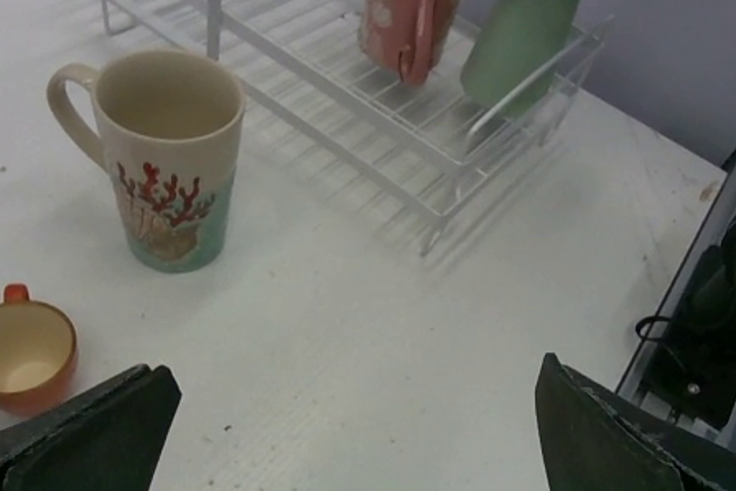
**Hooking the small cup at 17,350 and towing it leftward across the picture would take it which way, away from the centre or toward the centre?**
away from the centre

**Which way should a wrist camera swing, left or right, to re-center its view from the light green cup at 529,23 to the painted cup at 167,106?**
left

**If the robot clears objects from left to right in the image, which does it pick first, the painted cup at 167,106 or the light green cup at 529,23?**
the painted cup

